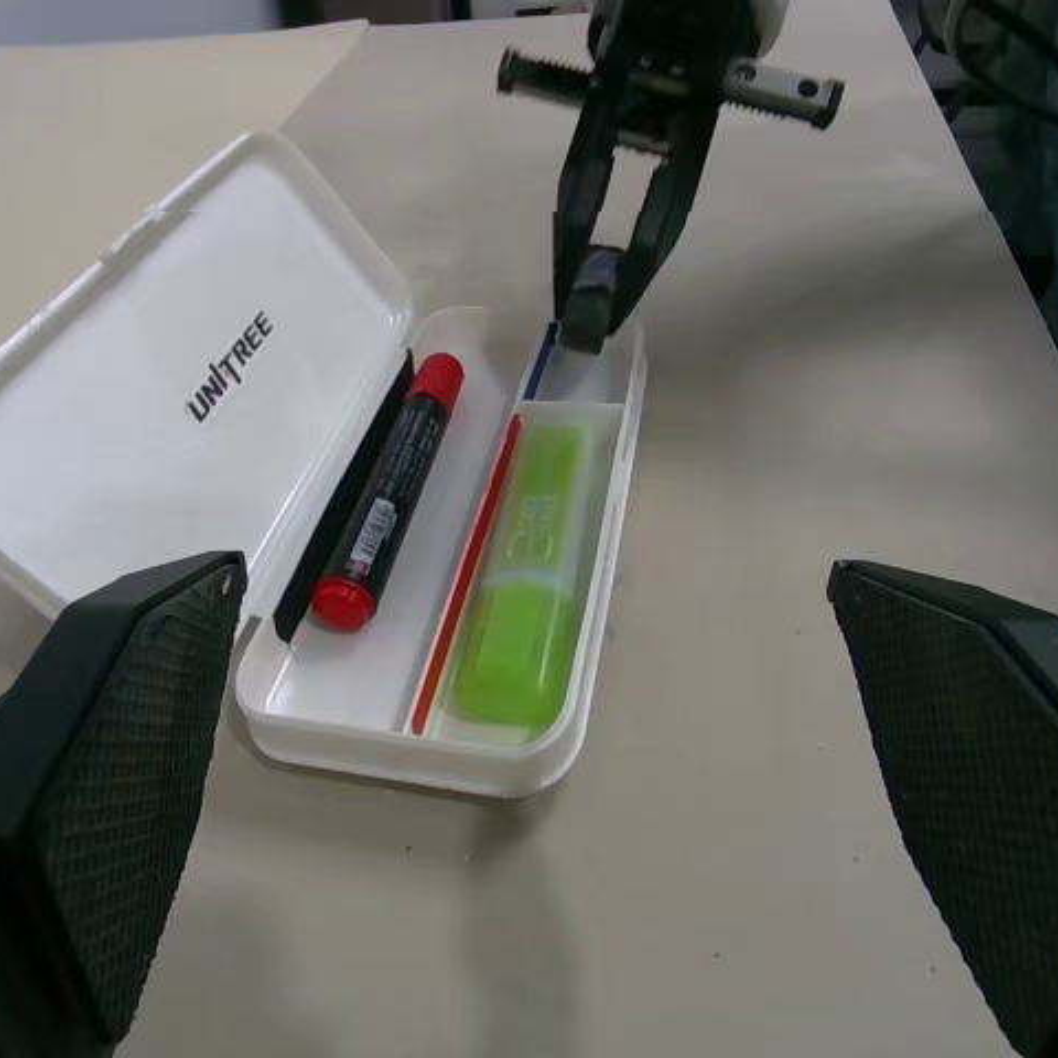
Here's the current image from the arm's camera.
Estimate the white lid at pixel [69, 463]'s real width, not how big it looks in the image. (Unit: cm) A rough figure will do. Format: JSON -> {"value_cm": 9}
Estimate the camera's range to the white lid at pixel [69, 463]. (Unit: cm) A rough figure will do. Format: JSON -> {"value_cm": 20}
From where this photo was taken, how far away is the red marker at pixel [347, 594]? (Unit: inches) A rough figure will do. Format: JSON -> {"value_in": 9}
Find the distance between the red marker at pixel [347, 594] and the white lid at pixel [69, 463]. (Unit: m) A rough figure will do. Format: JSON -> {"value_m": 0.08}
